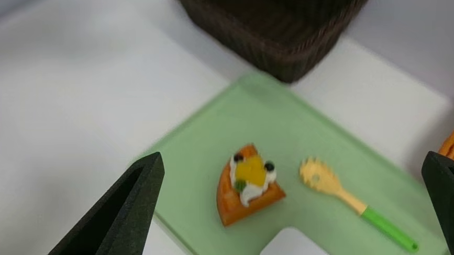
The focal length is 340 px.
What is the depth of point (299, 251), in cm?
38.0
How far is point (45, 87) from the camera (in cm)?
53.3
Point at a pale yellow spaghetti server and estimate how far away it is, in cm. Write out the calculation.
Position in the image: (319, 177)
Edge pixels: (301, 164), (407, 235)
Size in pixels = √((407 − 301)² + (235 − 164)²) = 128 px
Physical size ≈ 15.7 cm
Depth = focal length × physical size ÷ size in pixels = 340 × 15.7 ÷ 128 = 41.7 cm
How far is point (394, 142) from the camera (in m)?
0.480
